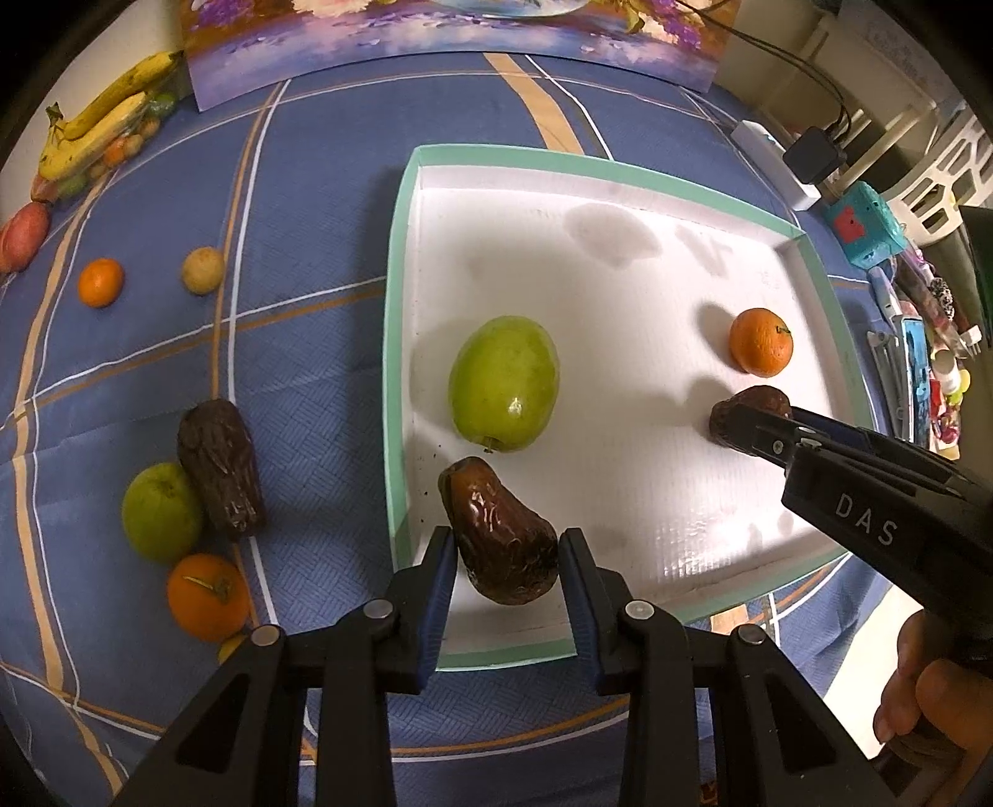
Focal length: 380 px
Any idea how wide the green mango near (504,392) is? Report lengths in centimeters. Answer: 3.7
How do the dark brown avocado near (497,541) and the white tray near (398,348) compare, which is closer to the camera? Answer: dark brown avocado
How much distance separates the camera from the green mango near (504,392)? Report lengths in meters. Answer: 0.120
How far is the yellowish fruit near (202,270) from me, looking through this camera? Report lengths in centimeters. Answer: 13.2
